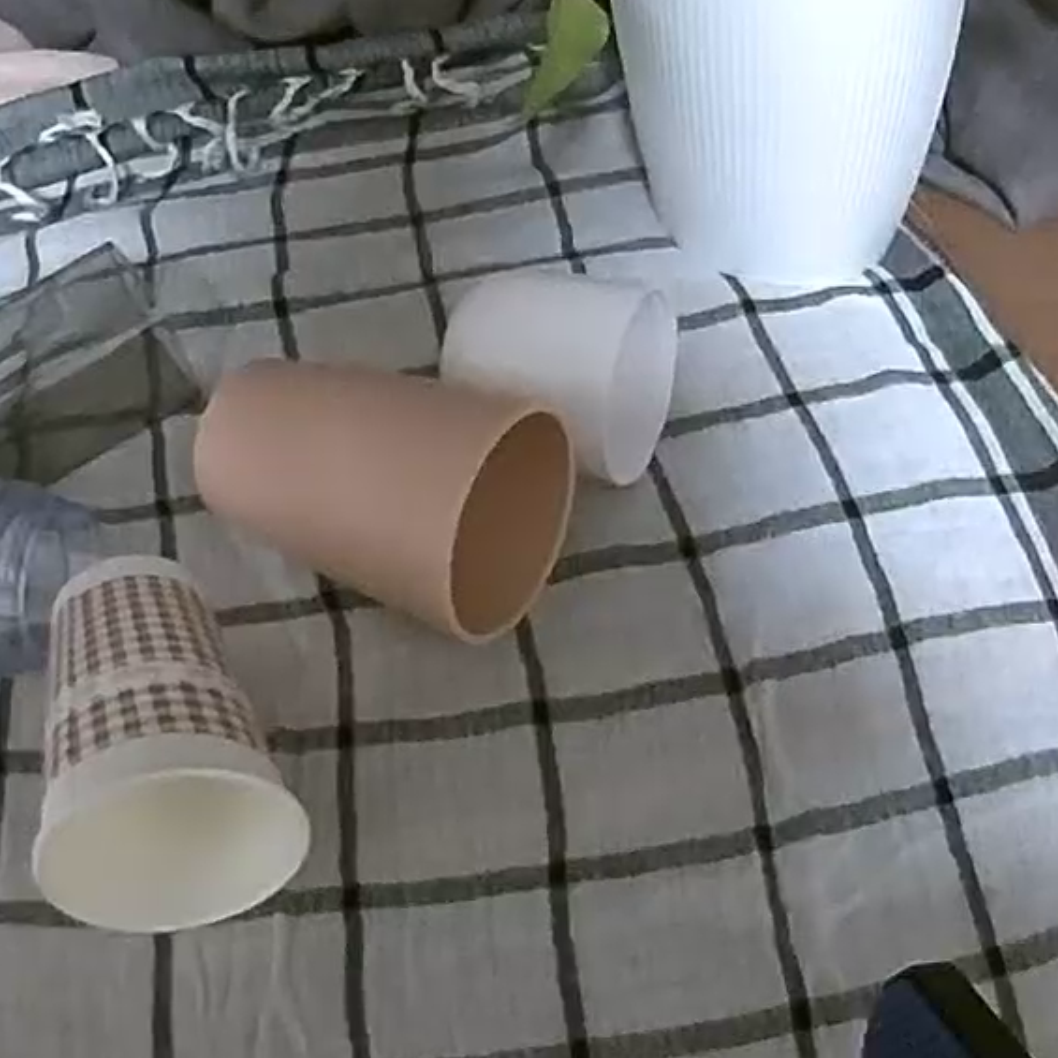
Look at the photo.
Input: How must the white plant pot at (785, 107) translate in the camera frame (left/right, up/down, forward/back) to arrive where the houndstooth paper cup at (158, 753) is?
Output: 19.8 cm left, 21.7 cm down, 8.1 cm back
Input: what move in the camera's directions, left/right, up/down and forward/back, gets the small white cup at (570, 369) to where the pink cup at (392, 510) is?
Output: 5.5 cm left, 4.7 cm down, 2.6 cm back
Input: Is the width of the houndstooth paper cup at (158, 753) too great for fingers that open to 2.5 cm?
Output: yes
